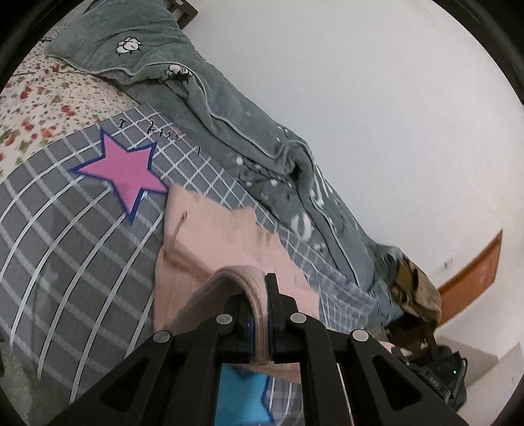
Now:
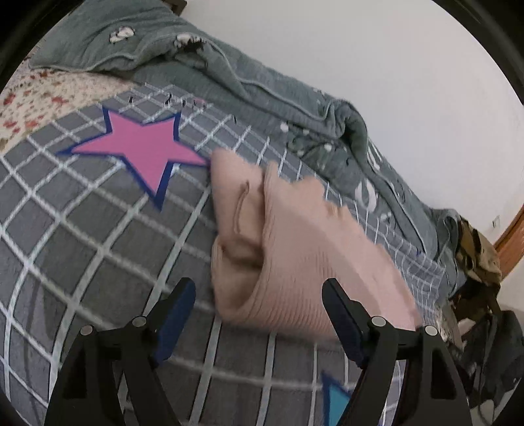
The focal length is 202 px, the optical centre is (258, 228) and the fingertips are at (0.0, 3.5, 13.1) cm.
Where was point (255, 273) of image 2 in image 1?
[186, 276]
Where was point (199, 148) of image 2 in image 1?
[164, 177]
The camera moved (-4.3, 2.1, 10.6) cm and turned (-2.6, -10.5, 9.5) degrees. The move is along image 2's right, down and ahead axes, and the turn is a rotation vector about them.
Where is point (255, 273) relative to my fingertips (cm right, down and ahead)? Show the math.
Same point in image 1: (186, 276)
Lens distortion: too large to triangulate
Depth ≈ 14.3 cm
Right of the camera = (x - centre x) * depth / focal length = (255 - 258) * 14.3 / 202 = -0.2 cm
Down from the camera = (y - centre y) * depth / focal length = (273 - 228) * 14.3 / 202 = 3.2 cm
From the fingertips = (right, down, depth) - fingertips = (-0.2, 3.2, 14.3) - (0.0, 3.5, 13.1) = (-0.2, -0.3, 1.2) cm
Between the fingers? maybe
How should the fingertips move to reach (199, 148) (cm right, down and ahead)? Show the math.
Same point in image 1: (164, 177)
Lens distortion: too large to triangulate
Depth ≈ 24.2 cm
Right of the camera ≈ -7.8 cm
Down from the camera ≈ -10.5 cm
From the fingertips = (right, down, depth) - fingertips = (-7.8, -10.5, 24.2) - (0.0, 3.5, 13.1) = (-7.8, -14.0, 11.1) cm
Between the fingers? no
